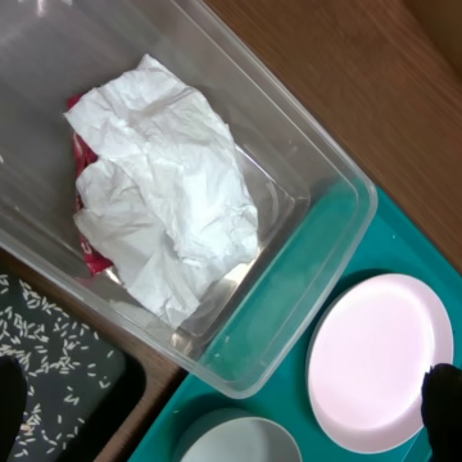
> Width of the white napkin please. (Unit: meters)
I'd say 0.176 metres.
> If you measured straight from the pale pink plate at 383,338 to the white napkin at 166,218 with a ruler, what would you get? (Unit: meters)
Looks like 0.282 metres.
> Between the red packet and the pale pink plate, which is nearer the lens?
the red packet
